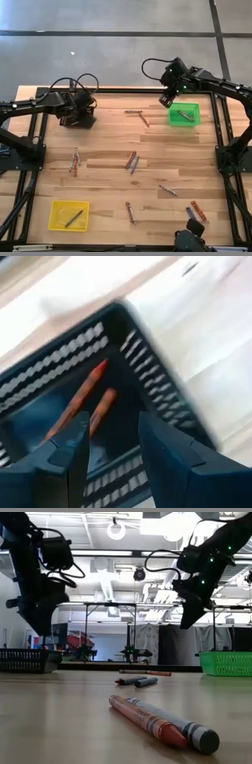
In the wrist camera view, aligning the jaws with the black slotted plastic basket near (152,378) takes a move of three centimetres right and zero centimetres up.
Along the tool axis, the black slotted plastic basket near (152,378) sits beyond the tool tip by six centimetres.
